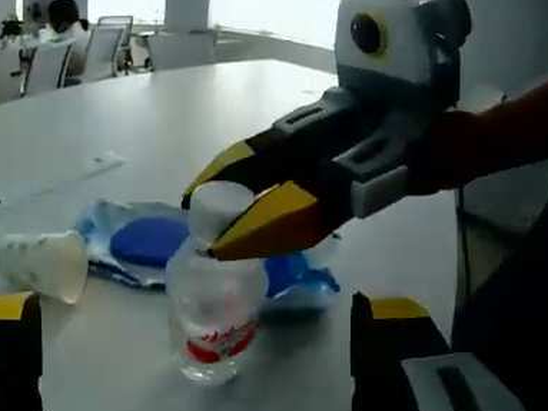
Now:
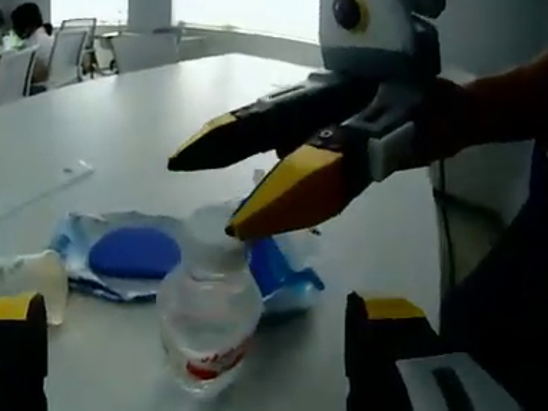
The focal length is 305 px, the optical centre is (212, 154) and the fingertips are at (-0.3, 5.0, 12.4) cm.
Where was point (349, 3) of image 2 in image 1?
[368, 24]
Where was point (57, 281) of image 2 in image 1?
[78, 263]
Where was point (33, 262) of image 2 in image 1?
[56, 241]
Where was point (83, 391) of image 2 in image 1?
[91, 371]
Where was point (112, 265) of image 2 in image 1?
[133, 252]
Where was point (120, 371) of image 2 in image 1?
[130, 354]
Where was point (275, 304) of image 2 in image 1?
[288, 300]
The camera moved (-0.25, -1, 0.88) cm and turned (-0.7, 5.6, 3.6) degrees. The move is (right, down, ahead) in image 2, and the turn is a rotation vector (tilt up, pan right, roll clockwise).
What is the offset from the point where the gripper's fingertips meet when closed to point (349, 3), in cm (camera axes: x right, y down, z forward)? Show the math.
Same point in image 1: (368, 24)
Lens distortion: too large to triangulate
Estimated depth ≈ 14.9 cm
Right of the camera ≈ 8.0 cm
Down from the camera ≈ -8.8 cm
From the fingertips = (right, down, depth) - fingertips = (8.0, -8.8, 14.9) - (-0.3, 5.0, 12.4) = (8.3, -13.8, 2.5) cm
Would closing now pinch that exact spot? no
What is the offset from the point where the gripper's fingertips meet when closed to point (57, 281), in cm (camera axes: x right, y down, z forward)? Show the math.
Same point in image 1: (78, 263)
Lens distortion: too large to triangulate
Estimated depth ≈ 24.0 cm
Right of the camera ≈ -14.4 cm
Down from the camera ≈ 11.8 cm
From the fingertips = (right, down, depth) - fingertips = (-14.4, 11.8, 24.0) - (-0.3, 5.0, 12.4) = (-14.1, 6.8, 11.6) cm
Would closing now pinch that exact spot? no
